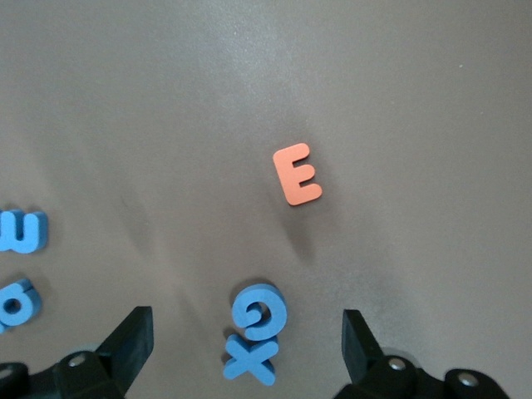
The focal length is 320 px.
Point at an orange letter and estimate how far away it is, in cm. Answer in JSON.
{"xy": [298, 194], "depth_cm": 18.0}
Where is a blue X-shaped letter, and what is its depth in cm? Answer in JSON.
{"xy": [250, 359], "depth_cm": 19.3}
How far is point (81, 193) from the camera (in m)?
0.189
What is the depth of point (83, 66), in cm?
17.9
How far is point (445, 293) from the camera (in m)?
0.193
